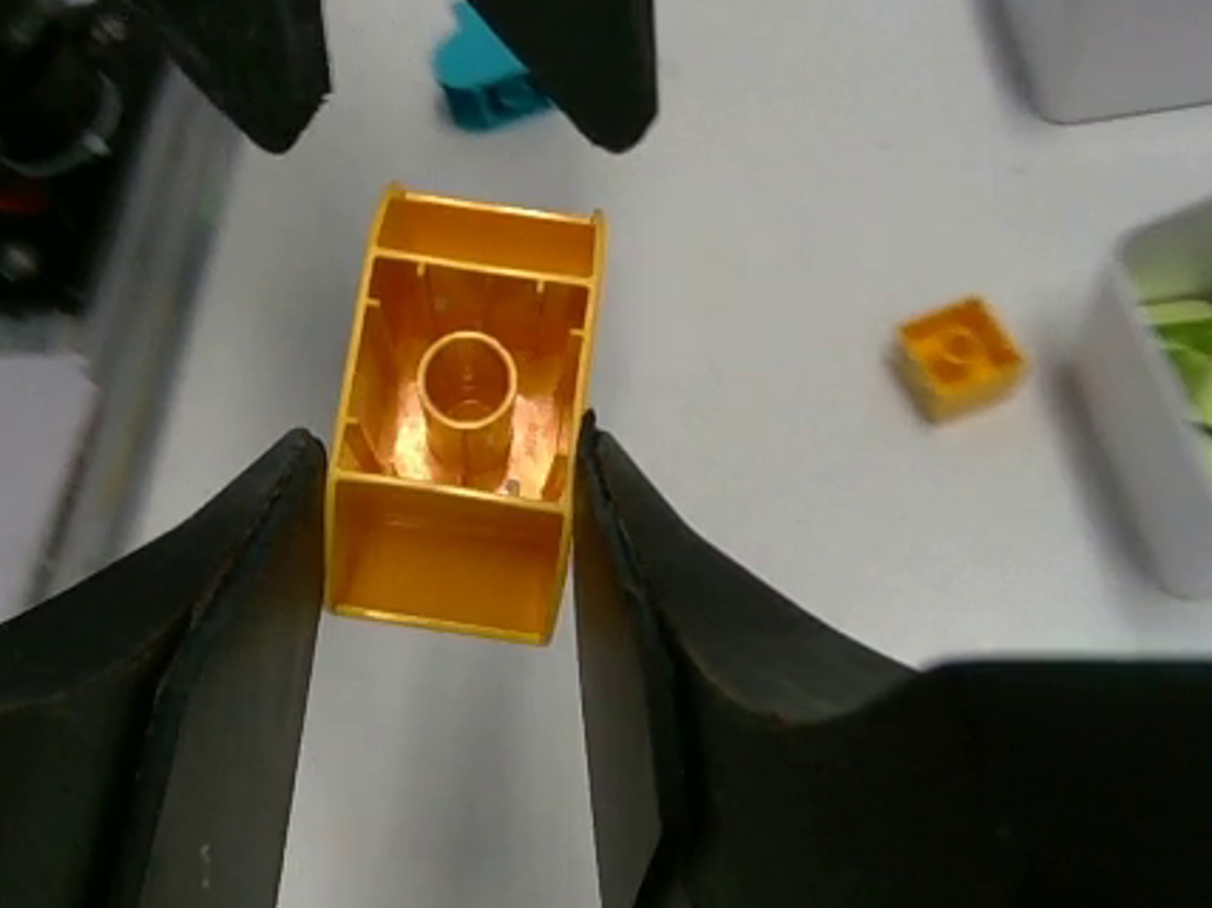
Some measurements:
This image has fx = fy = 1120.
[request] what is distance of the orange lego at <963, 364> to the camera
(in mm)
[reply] Depth: 375 millimeters.
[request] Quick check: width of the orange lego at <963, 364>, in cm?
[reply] Approximately 3.7 centimeters.
